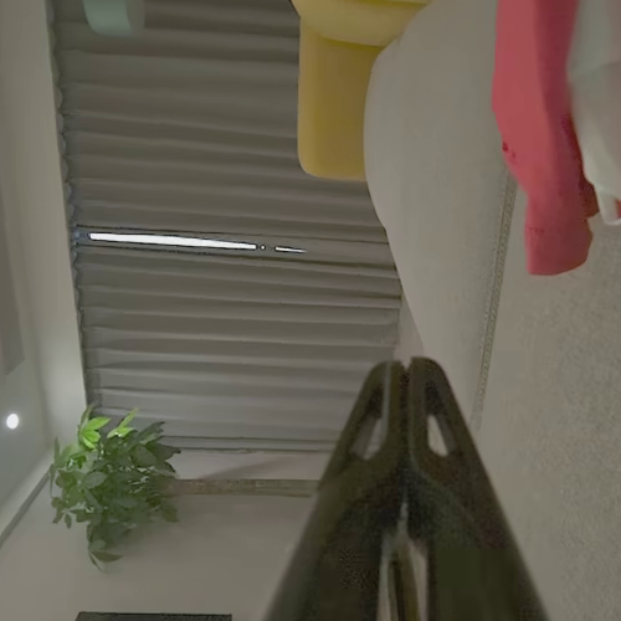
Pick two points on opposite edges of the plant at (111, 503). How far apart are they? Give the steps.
True size: about 78.0 cm
Opposite edges: (110, 561), (114, 419)
Size in pixels = sqrt((114 - 110)^2 + (561 - 419)^2) = 142 px
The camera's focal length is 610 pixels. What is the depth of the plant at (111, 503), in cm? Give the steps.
Depth = focal length * true size / size in pixels = 610 * 78.0 / 142 = 335.1 cm
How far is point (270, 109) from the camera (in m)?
3.48
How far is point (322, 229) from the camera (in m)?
3.77
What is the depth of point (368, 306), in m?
3.98
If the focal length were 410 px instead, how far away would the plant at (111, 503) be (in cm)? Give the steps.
Depth = focal length * true size / size in pixels = 410 * 78.0 / 142 = 225.2 cm
